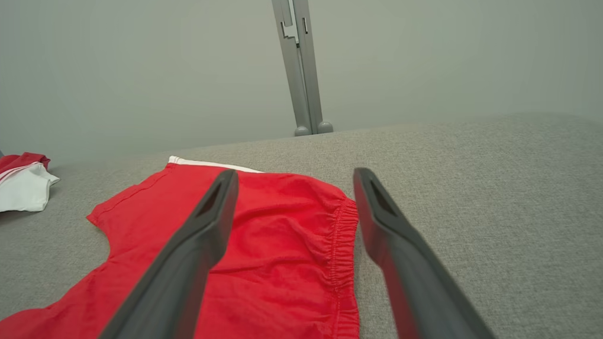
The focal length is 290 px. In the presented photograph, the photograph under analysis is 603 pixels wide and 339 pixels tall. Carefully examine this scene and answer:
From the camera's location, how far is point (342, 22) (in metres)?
0.593

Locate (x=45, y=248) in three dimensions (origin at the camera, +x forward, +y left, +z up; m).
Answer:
(0.297, 0.277, -0.087)

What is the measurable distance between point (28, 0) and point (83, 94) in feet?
0.729

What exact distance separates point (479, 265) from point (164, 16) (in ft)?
2.227

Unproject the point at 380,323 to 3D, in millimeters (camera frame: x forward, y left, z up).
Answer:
(197, -51, -101)

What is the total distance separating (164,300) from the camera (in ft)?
0.207

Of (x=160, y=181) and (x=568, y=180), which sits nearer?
(x=568, y=180)

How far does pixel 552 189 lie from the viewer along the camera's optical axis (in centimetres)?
27.4

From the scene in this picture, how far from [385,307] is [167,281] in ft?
0.579

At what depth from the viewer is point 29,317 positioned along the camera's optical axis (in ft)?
0.682

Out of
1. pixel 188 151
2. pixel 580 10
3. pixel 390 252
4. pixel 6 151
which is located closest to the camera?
pixel 390 252

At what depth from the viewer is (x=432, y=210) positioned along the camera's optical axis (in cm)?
26.9

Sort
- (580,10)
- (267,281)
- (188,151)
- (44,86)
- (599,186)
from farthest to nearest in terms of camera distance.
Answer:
(44,86) → (580,10) → (188,151) → (599,186) → (267,281)

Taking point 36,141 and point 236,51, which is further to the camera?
point 36,141

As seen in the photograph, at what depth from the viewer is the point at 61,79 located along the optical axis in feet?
2.134

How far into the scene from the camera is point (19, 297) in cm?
24.8

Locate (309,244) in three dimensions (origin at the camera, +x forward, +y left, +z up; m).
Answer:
(0.223, -0.006, -0.056)

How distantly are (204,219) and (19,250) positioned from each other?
368 millimetres

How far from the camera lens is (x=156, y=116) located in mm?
704

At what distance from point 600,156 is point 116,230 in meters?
0.502

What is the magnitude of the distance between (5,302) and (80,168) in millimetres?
262

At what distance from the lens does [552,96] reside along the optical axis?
672mm

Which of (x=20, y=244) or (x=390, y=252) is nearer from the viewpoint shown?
(x=390, y=252)
